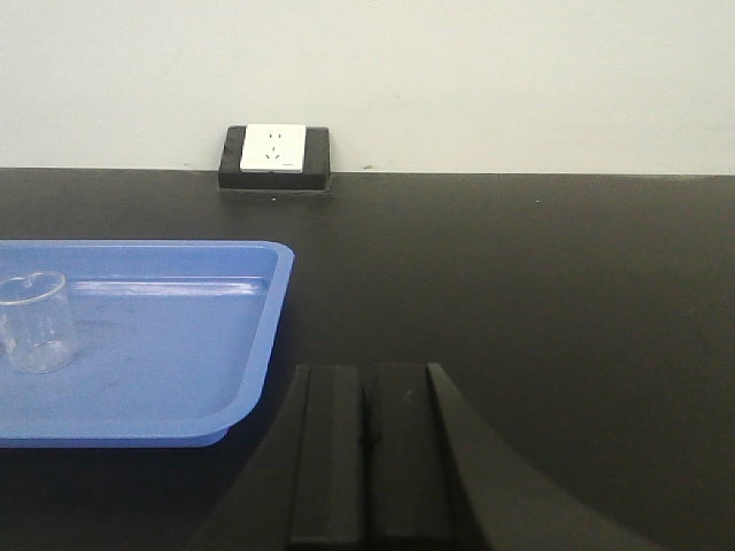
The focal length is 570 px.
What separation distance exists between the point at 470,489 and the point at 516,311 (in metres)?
0.425

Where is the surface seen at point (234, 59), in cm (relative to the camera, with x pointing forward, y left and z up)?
(79.6, 18.5, 27.7)

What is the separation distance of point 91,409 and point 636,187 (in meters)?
0.702

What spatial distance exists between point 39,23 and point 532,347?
30.66 inches

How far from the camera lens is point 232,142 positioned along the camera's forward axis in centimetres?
80.4

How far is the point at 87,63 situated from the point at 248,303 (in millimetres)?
527

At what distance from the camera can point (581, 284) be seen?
529 mm

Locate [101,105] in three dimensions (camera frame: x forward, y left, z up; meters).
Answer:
(0.828, 0.385, 0.221)

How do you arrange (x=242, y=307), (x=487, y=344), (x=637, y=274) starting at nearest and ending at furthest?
(x=487, y=344) → (x=242, y=307) → (x=637, y=274)

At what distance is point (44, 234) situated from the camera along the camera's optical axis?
63.2 cm

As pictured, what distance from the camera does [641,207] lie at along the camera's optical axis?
2.315ft

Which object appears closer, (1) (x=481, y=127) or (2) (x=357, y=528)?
(2) (x=357, y=528)

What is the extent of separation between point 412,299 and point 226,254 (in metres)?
0.177

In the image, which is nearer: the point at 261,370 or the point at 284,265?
the point at 261,370

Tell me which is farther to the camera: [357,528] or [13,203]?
[13,203]

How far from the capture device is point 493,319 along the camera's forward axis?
1.549 ft

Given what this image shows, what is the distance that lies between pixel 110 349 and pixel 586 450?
33.9 cm

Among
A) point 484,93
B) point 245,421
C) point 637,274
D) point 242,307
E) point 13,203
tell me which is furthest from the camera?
point 484,93

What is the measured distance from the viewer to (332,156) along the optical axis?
2.785 ft

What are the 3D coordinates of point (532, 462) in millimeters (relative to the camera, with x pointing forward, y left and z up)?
(333, -96, -119)

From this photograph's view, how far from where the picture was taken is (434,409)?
10.0cm

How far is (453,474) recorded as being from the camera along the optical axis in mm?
82

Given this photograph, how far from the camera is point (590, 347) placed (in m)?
0.438
